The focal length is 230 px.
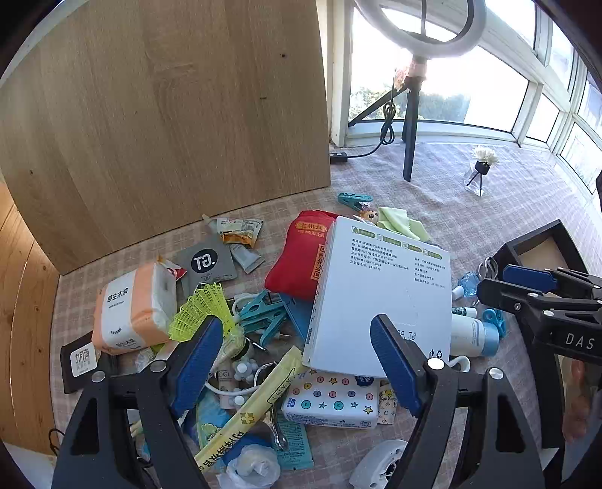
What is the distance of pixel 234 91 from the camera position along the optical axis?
21.9cm

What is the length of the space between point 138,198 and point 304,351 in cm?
29.8

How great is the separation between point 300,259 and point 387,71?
0.459 meters

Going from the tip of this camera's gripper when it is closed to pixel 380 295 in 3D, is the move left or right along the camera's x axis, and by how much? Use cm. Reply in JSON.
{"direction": "right", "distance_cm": 6.2}

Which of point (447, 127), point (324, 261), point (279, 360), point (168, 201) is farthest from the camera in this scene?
point (447, 127)

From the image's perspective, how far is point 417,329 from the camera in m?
0.157

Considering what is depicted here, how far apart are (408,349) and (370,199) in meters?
0.254

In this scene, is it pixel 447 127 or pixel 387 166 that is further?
pixel 447 127

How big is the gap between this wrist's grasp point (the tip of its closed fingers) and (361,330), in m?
0.053

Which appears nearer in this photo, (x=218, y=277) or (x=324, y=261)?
(x=324, y=261)

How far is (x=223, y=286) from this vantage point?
26.6 cm

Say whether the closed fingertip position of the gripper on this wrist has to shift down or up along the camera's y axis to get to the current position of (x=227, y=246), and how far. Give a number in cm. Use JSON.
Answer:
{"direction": "up", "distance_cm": 4.6}

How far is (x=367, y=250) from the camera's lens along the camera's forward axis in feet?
0.579

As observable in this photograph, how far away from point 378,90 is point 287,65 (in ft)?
0.868

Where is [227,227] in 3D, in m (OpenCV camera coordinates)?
(-0.092, -0.038, 0.294)

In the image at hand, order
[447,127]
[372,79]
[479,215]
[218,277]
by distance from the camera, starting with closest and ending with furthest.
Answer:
[218,277] < [479,215] < [372,79] < [447,127]

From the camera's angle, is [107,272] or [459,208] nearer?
[107,272]

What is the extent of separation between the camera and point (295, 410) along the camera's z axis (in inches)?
5.96

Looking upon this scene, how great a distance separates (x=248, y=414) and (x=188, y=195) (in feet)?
0.919

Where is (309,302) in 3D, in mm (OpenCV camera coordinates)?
(13, 47, 227)

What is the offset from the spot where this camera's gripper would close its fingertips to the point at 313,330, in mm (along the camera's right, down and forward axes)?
(11, 16, 22)

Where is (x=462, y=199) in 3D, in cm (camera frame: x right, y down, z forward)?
(30.5, -10.3, 33.8)

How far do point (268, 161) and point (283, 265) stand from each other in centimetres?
16.9

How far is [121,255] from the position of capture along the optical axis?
301mm

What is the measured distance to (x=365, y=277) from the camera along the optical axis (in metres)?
0.167

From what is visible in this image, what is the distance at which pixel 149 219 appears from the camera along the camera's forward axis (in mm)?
294

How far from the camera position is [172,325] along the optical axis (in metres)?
0.177
